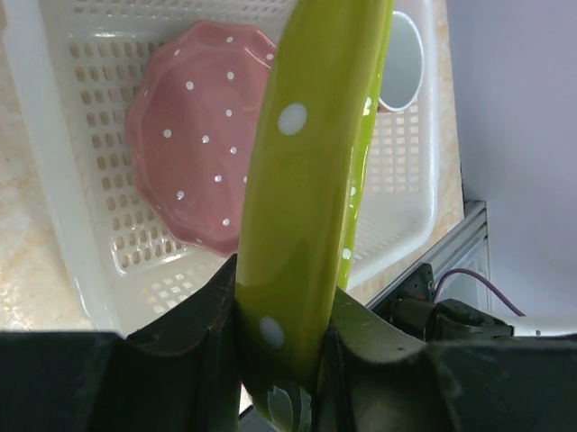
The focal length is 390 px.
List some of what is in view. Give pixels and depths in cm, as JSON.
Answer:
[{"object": "plate", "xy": [307, 171], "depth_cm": 8.1}]

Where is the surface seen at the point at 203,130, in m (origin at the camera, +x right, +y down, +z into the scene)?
(-0.072, -0.072, 0.324)

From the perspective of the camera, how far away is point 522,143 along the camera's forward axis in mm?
638

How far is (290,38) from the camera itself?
0.082m

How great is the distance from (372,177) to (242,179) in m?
0.166

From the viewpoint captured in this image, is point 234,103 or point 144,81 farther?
point 234,103

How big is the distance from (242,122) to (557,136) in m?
0.513

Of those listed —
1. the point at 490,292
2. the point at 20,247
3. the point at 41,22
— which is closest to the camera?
the point at 41,22

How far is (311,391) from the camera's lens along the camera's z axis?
9.1 cm

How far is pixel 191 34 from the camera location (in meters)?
0.303

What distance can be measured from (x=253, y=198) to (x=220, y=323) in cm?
2.8

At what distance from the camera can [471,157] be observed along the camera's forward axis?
71.1 cm

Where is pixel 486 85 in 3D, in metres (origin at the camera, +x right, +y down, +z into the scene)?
(0.319, -0.212, 0.637)

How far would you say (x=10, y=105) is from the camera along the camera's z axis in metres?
0.246

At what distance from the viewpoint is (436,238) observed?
65.0cm

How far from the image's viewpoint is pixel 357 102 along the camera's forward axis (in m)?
0.080

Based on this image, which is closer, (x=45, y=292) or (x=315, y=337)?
(x=315, y=337)
